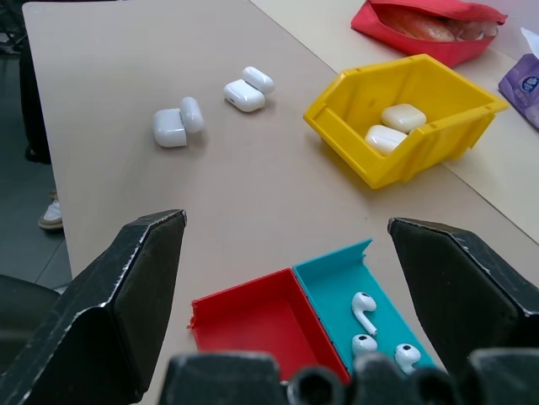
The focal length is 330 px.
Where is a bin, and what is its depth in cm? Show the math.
Position in the image: (349, 94)
Endpoints: (361, 68), (451, 158)
Span in pixels = sqrt((451 - 361)^2 + (158 - 68)^2) = 127 px
True span: about 13.8 cm
Distance = focal length * true span / span in pixels = 330 * 13.8 / 127 = 35.9 cm
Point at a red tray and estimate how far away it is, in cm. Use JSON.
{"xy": [264, 314], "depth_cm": 23.1}
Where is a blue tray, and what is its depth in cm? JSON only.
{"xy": [330, 278], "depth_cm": 25.5}
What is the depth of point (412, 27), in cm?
56.5
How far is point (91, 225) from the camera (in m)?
0.276
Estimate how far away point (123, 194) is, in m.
0.301
